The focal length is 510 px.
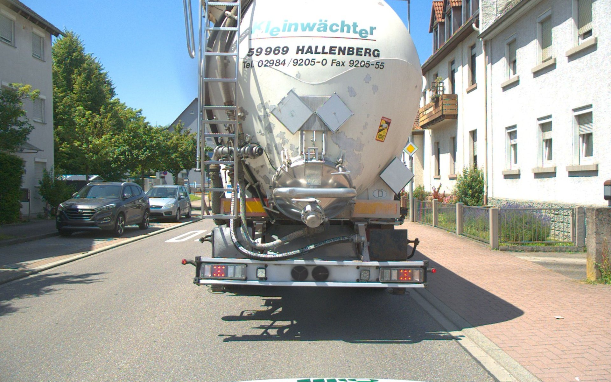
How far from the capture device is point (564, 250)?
11.7 meters

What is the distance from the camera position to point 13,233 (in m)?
15.7

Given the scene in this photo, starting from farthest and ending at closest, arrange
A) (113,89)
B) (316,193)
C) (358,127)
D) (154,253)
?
1. (113,89)
2. (154,253)
3. (358,127)
4. (316,193)

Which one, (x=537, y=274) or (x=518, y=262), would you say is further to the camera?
(x=518, y=262)

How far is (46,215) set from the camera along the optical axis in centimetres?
2359

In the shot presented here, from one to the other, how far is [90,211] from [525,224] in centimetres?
1227

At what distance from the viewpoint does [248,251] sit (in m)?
5.12

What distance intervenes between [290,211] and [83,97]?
135ft

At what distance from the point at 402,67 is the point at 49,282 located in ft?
22.8

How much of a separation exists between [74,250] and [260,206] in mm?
9010

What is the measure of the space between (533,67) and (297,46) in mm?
13132

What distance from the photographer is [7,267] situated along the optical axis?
1015 centimetres

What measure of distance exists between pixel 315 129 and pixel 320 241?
1260 millimetres

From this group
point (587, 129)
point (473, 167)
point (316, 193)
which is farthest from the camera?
point (473, 167)

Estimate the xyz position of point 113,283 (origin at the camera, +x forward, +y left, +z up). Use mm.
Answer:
(8361, 3200, -1483)

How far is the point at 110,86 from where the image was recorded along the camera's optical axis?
159 ft

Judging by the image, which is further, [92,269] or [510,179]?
[510,179]

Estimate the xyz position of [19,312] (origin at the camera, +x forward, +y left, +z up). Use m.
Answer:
(6.64, 3.75, -1.53)

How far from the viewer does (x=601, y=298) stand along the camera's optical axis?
21.5ft

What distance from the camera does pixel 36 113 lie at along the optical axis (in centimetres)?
2303

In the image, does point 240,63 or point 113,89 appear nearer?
point 240,63

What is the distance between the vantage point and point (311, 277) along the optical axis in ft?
17.2

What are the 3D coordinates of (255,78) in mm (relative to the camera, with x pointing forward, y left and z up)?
(5232, 558, 1064)
